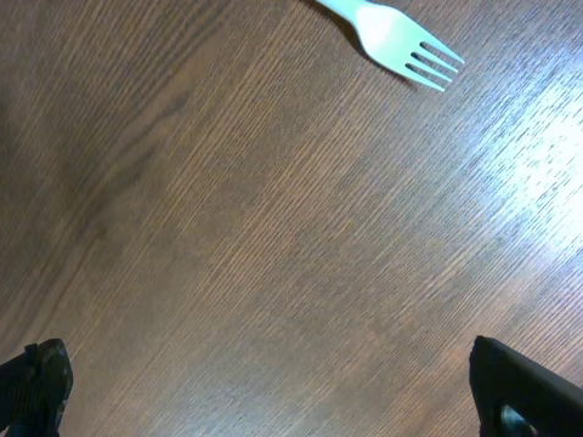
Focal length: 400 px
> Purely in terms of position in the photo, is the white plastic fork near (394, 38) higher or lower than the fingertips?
higher
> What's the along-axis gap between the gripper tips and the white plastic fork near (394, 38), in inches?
6.0 in
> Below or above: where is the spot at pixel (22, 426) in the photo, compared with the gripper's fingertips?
below
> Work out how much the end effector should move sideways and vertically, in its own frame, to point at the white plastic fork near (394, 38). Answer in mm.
69 mm right; 71 mm up
